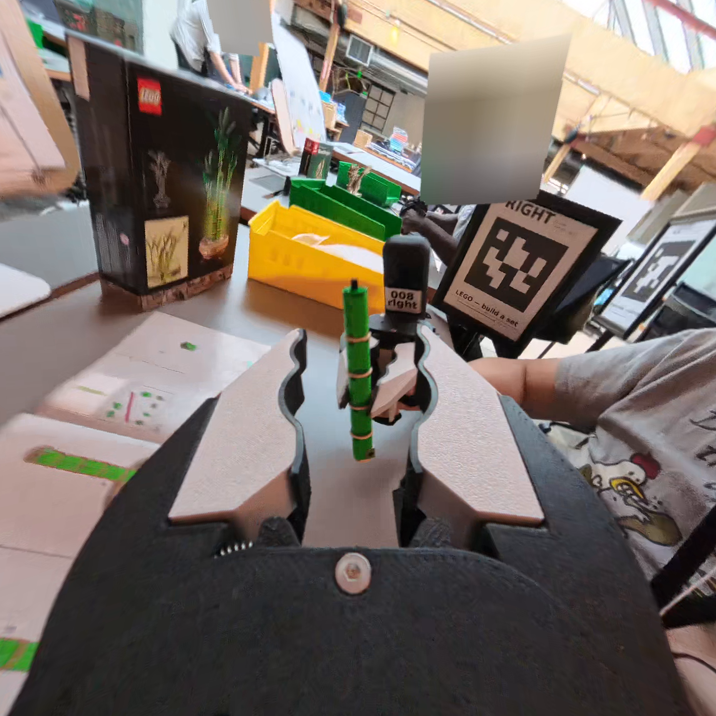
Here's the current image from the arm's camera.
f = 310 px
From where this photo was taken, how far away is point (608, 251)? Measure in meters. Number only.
2.861
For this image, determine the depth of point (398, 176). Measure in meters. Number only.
1.869
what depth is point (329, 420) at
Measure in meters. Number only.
0.385
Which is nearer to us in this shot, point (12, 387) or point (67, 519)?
point (67, 519)
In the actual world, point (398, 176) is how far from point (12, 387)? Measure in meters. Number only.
2.025
